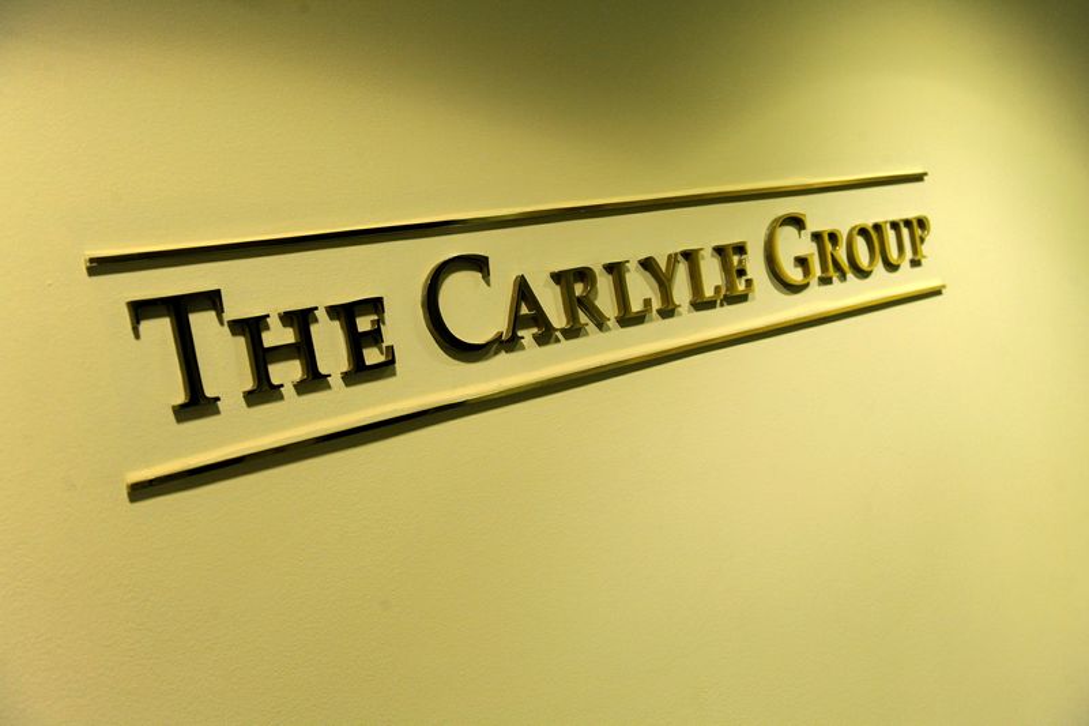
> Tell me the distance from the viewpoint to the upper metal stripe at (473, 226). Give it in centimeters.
About 125.2 cm
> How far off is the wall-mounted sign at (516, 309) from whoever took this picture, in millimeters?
About 1267 mm
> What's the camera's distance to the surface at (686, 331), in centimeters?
About 141.8 cm
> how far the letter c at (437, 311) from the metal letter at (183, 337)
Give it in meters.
About 0.305 m
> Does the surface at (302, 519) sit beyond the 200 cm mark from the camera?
No
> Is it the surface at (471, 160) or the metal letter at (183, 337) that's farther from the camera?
The surface at (471, 160)
